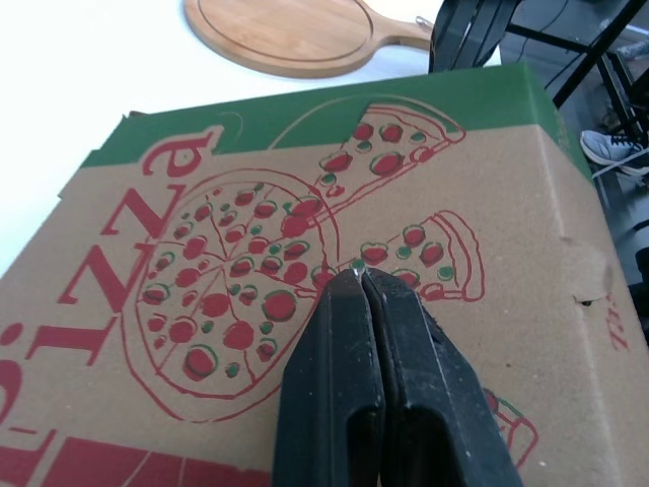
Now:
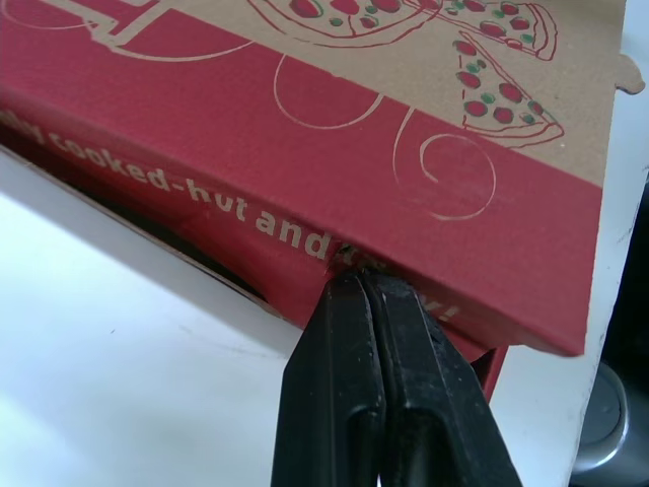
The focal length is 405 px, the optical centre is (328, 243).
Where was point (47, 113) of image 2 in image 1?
out of view
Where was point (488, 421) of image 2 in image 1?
on the gripper
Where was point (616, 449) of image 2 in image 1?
out of view
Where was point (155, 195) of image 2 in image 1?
out of view
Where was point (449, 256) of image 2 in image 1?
out of view
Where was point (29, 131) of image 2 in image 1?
out of view
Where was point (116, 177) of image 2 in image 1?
out of view
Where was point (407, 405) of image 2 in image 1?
on the gripper
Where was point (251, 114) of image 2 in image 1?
out of view
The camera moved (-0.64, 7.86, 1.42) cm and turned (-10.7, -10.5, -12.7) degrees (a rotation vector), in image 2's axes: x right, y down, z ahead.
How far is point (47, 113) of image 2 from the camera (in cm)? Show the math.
Match in image 1: out of view, so can't triangulate
Depth by eye ≈ 9.3 cm
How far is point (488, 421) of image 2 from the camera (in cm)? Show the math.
Match in image 1: it moves with the camera, so can't triangulate
Depth by eye ≈ 5.7 cm
